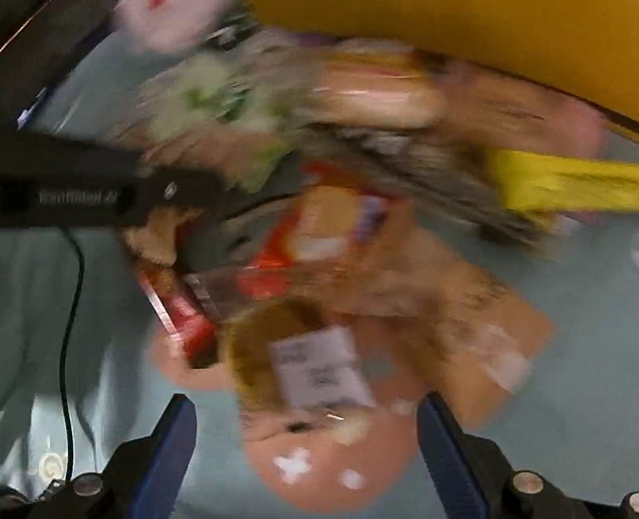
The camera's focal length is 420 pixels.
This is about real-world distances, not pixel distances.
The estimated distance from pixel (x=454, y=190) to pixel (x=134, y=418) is 0.209 m.
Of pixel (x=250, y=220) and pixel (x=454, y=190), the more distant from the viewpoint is pixel (x=250, y=220).
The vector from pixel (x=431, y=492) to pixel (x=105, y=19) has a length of 0.498 m.
